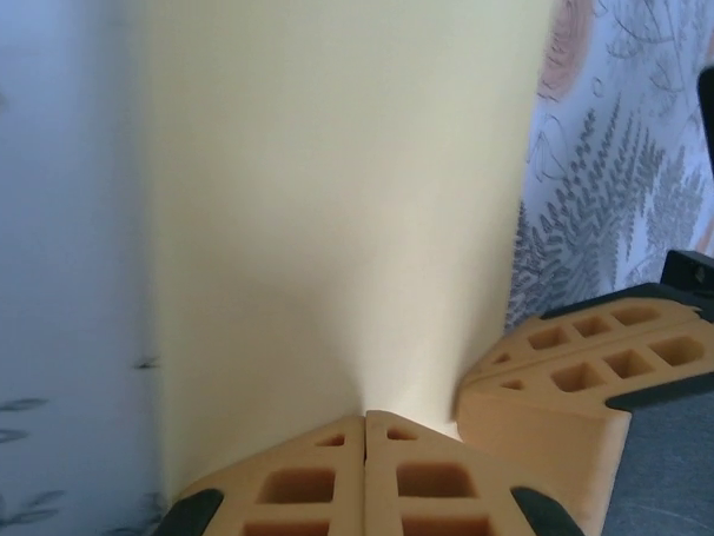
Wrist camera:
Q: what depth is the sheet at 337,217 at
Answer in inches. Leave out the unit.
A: 3.0
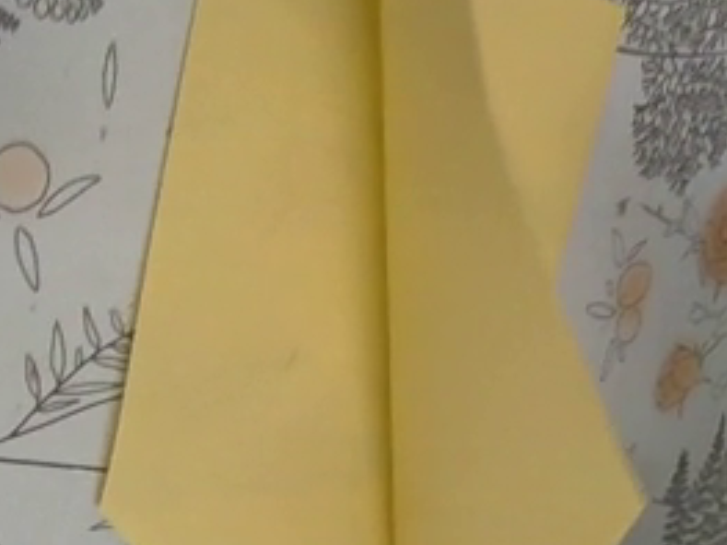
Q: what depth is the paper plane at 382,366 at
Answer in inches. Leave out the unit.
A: 7.9
